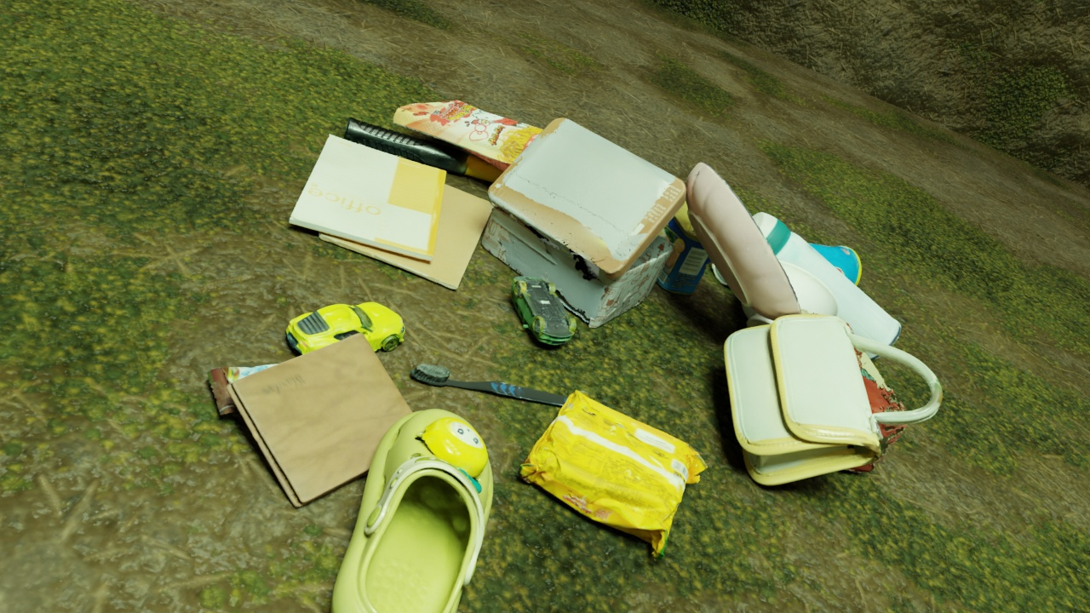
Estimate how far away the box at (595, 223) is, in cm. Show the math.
Opposite edges: (501, 174), (653, 286)
Physical size across the view ~ 20.4 cm
Size in pixels = sqrt((653 - 501)**2 + (286 - 174)**2) = 189 px
Focal length ~ 780 px
Distance from the camera = focal length * physical size / size in pixels = 780 * 20.4 / 189 = 84.2 cm
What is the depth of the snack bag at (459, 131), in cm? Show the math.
Opposite edges: (398, 108), (523, 150)
Physical size across the view ~ 16.6 cm
Size in pixels = sqrt((523 - 398)**2 + (150 - 108)**2) = 132 px
Distance from the camera = focal length * physical size / size in pixels = 780 * 16.6 / 132 = 98.1 cm
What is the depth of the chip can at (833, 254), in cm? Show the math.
Opposite edges: (710, 266), (861, 265)
Physical size across the view ~ 20.4 cm
Size in pixels = sqrt((861 - 710)**2 + (266 - 265)**2) = 151 px
Distance from the camera = focal length * physical size / size in pixels = 780 * 20.4 / 151 = 105.4 cm
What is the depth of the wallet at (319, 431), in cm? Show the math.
Opposite edges: (260, 448), (389, 376)
Physical size across the view ~ 10.7 cm
Size in pixels = sqrt((389 - 260)**2 + (448 - 376)**2) = 148 px
Distance from the camera = focal length * physical size / size in pixels = 780 * 10.7 / 148 = 56.4 cm
